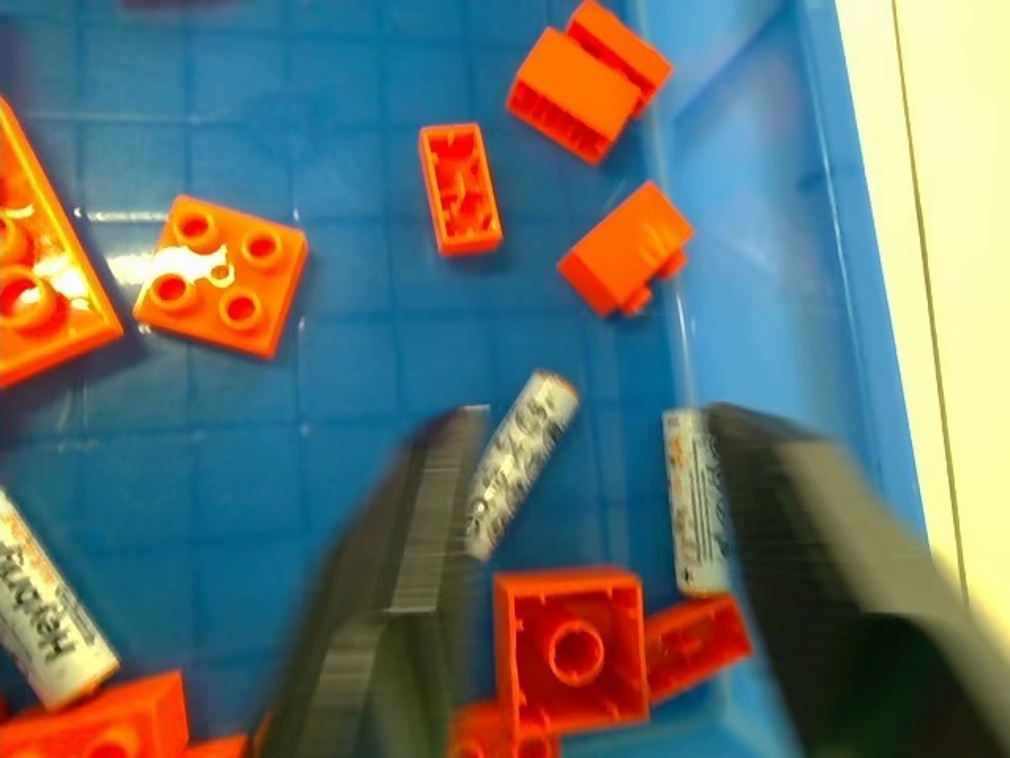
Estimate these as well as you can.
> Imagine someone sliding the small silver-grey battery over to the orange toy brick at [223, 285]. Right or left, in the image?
left
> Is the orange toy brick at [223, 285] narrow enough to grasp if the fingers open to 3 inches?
yes
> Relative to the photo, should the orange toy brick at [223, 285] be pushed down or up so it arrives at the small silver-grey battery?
down
